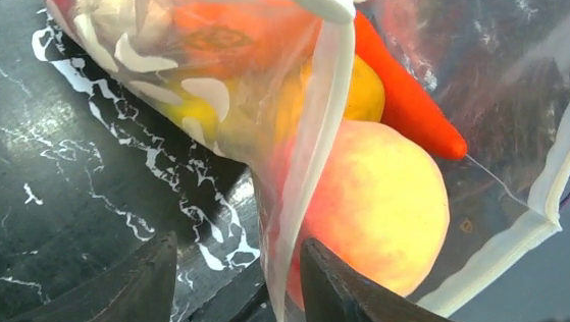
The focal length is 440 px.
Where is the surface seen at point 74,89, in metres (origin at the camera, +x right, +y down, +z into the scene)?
(-0.139, -0.048, 0.283)

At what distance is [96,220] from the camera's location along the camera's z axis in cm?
28.1

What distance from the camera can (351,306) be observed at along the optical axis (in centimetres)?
8.7

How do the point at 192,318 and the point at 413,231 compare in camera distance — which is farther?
the point at 192,318

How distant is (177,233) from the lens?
30.5cm

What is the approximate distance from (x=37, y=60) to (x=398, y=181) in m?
0.244

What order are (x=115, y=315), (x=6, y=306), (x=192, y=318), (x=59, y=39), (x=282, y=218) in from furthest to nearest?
1. (x=192, y=318)
2. (x=59, y=39)
3. (x=6, y=306)
4. (x=282, y=218)
5. (x=115, y=315)

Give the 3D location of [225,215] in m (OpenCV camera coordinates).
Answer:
(-0.044, 0.041, 0.323)

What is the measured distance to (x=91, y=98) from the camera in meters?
0.287

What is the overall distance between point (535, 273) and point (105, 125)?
44.3cm

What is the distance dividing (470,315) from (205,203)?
28.2 cm

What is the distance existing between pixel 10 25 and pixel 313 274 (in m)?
0.263

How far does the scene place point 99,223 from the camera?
28.2 cm

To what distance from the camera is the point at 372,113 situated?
205 mm

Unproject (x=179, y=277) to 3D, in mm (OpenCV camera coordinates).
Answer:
(-75, 83, 303)

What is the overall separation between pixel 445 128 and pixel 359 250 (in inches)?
3.04

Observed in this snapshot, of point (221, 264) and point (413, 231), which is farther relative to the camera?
point (221, 264)

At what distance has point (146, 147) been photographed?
0.301 m

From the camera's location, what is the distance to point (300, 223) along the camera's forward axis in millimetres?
136

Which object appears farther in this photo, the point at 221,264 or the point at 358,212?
the point at 221,264

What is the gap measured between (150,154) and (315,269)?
8.42 inches

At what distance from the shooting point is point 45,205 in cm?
26.8

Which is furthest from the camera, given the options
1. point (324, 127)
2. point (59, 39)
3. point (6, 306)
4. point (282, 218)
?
point (59, 39)
